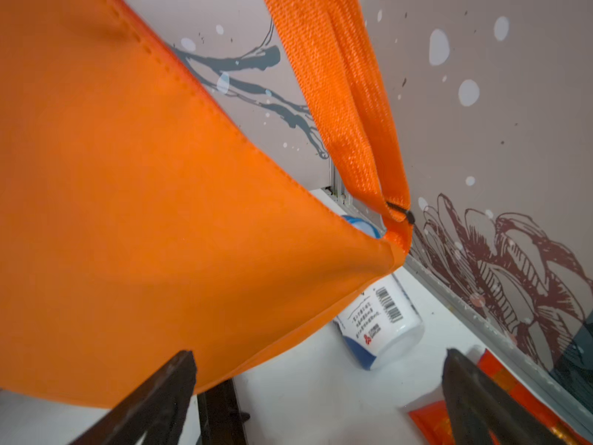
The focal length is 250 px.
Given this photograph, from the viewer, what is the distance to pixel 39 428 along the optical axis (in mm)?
212

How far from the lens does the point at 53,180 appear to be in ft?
0.336

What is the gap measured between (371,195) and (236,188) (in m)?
0.083

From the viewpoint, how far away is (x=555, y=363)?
8.93 inches

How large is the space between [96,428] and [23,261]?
7.9cm

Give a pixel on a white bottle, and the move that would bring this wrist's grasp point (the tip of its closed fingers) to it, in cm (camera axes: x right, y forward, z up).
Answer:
[383, 327], offset (5.9, 9.3, -2.6)

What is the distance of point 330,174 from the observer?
56.4cm

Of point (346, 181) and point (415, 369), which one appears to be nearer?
point (346, 181)

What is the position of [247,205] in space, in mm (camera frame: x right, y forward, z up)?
(-22, 121, 8)

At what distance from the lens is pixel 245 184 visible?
118 mm

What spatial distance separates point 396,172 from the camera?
154 millimetres

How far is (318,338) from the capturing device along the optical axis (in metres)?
0.248

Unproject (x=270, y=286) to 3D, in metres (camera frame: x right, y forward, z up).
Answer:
(-0.014, 0.143, -0.033)

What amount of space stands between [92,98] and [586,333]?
14.31 inches

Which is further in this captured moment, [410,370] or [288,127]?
[288,127]

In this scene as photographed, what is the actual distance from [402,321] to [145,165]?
0.186 meters

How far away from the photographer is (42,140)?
98mm

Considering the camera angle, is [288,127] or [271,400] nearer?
[271,400]
